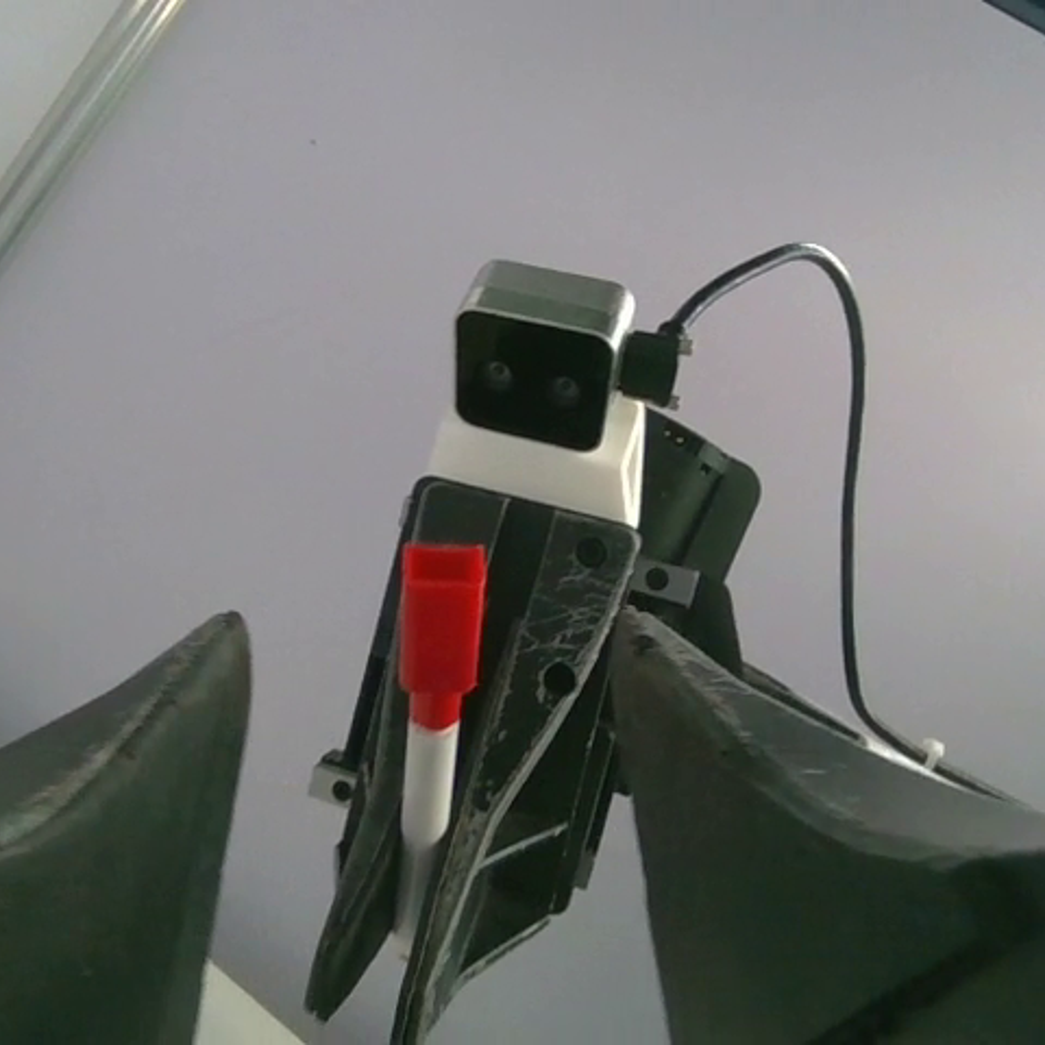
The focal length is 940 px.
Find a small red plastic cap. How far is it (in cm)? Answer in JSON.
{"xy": [445, 567], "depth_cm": 15.3}
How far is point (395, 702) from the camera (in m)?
0.21
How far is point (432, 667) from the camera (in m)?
0.16
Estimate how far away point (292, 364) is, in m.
0.77
